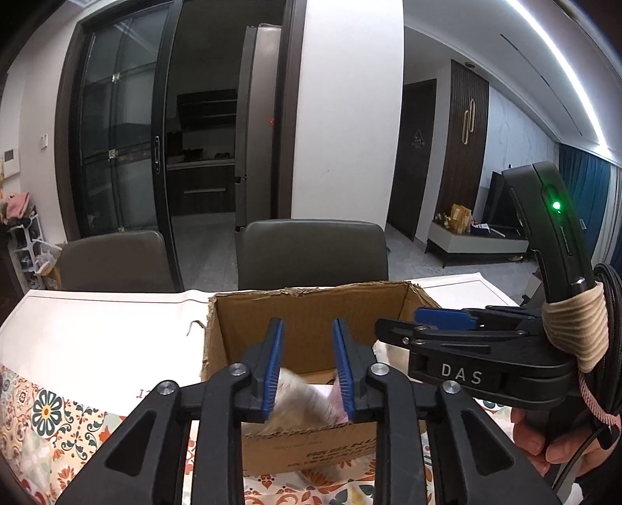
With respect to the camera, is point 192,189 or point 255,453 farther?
point 192,189

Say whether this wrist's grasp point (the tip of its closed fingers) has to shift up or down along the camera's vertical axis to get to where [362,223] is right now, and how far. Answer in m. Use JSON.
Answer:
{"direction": "up", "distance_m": 0.139}

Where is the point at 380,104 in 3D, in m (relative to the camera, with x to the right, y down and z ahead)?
(0.394, -0.872, 1.052)

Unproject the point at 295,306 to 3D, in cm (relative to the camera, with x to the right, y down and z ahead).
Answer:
(-1.4, 4.4, 24.9)

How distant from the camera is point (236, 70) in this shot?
2276mm

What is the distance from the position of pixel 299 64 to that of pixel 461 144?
2028 mm

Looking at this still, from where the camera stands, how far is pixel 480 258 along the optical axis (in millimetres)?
2322

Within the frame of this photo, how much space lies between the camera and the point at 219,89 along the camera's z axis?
93.41 inches

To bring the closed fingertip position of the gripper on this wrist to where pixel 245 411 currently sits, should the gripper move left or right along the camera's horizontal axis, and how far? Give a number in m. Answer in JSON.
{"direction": "left", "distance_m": 0.020}

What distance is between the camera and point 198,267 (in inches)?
75.79

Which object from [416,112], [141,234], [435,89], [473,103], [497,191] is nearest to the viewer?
[141,234]

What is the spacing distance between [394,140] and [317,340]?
50.51 inches

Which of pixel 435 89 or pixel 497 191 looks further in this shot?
pixel 497 191

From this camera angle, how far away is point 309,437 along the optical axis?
0.399 feet

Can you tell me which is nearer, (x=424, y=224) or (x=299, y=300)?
(x=299, y=300)

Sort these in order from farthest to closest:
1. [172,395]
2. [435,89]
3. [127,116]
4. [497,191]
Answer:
[497,191], [435,89], [127,116], [172,395]

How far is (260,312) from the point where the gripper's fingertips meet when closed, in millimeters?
123

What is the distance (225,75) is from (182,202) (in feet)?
6.11

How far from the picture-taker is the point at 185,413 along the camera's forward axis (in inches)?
2.42

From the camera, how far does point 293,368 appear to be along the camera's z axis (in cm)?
29.8

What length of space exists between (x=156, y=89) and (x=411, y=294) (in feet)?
4.86

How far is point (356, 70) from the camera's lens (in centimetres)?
93.9

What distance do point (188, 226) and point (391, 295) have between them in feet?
9.73

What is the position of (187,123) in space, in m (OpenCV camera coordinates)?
(-1.669, -1.944, 2.580)

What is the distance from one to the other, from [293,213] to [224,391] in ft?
4.13

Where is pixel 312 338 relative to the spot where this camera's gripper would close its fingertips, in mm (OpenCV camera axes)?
(5, 54, 147)

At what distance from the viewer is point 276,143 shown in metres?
1.16
